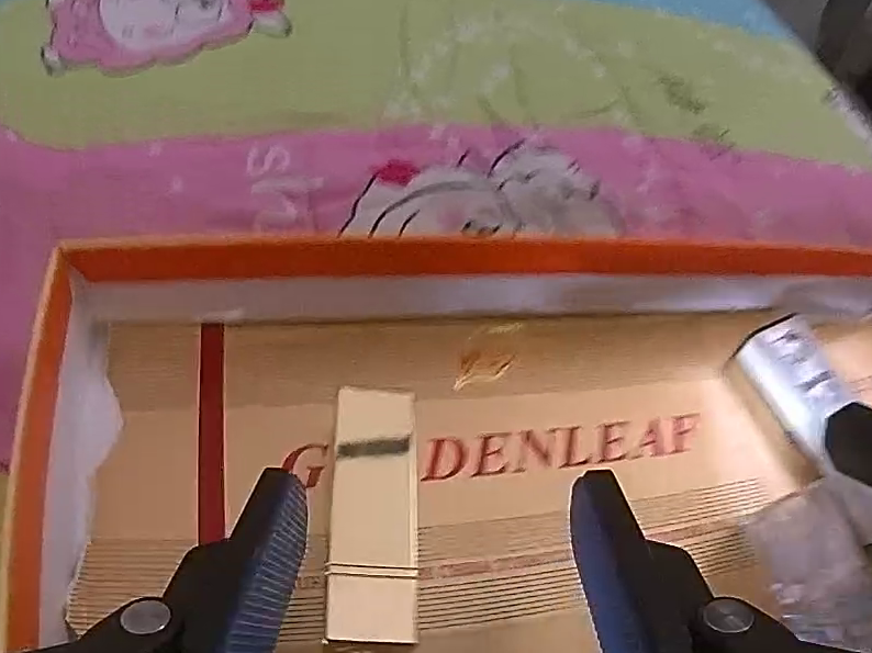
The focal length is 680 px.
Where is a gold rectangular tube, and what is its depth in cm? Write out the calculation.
Pixel: (371, 525)
Opposite edges: (329, 519), (418, 520)
Apparent size = √((418 - 329)² + (520 - 519)²) = 89 px
Real size ≈ 1.8 cm
Distance from the camera = focal length · real size / apparent size = 680 · 1.8 / 89 = 13.8 cm
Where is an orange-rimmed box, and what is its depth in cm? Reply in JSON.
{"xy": [490, 256], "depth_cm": 17.4}
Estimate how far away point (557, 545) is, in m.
0.154
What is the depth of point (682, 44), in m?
0.338
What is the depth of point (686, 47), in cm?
33.7
